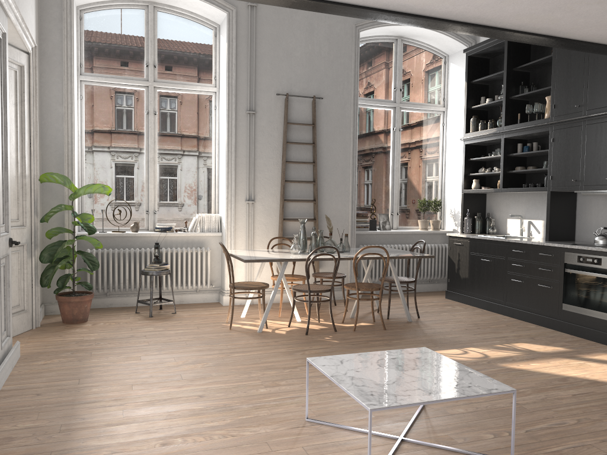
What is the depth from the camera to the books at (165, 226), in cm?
686.1
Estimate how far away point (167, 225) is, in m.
6.88
